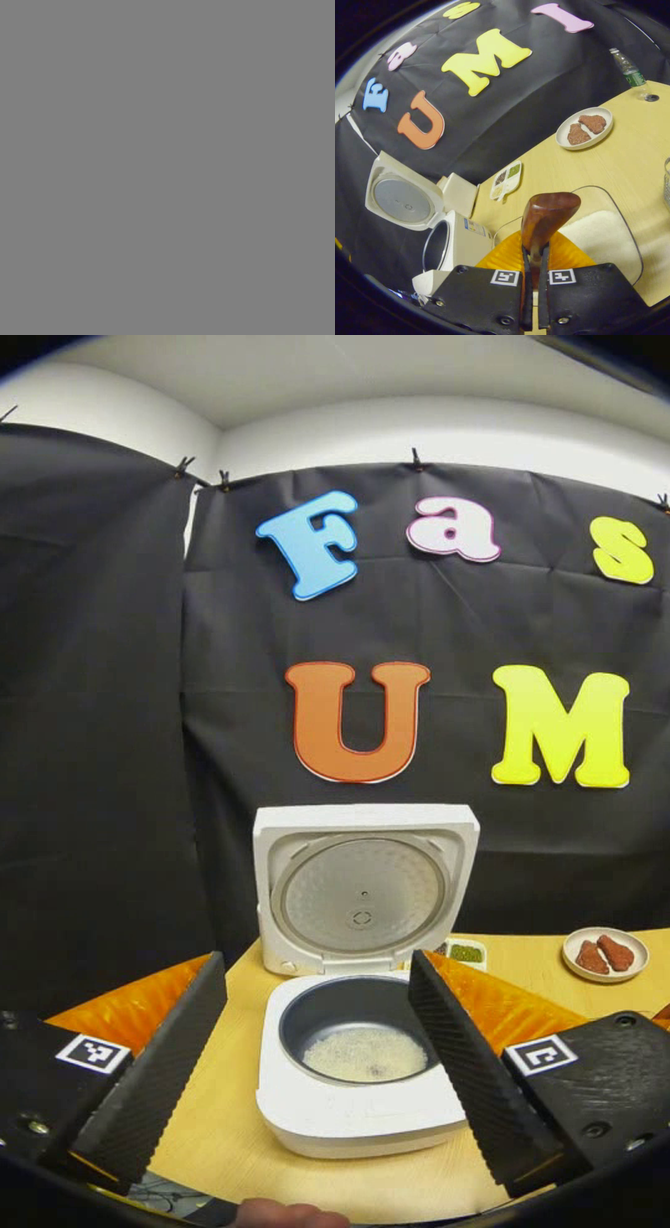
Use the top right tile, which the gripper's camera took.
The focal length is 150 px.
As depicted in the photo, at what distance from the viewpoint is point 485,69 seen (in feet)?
1.78

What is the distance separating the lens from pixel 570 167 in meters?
0.37

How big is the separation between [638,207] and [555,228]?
20.8 cm

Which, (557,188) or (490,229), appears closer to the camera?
(557,188)

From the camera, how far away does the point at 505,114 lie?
25.25 inches

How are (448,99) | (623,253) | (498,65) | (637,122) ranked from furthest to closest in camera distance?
(448,99)
(498,65)
(637,122)
(623,253)

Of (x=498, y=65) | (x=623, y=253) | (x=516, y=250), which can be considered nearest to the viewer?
(x=516, y=250)

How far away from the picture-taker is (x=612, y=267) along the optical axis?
0.157ft

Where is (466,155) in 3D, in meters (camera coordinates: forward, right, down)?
(0.789, -0.199, -0.069)

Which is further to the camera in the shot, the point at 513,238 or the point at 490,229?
the point at 490,229

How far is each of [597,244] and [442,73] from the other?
0.91 m

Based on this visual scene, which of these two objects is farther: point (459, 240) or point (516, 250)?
point (459, 240)

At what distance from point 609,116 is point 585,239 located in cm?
40.0

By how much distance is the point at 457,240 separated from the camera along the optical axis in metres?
0.25

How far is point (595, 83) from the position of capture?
460 millimetres

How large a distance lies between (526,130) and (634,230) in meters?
0.62

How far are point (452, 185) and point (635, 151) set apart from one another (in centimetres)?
67.1

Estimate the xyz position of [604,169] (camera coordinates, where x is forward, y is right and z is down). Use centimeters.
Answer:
(27.7, 22.5, 0.4)

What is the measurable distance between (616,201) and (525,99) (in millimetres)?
567

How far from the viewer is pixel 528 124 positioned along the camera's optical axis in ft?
2.13

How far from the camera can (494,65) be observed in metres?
0.52

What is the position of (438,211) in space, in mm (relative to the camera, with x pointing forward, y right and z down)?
(383, -190, 139)

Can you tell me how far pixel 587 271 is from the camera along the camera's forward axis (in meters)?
0.05
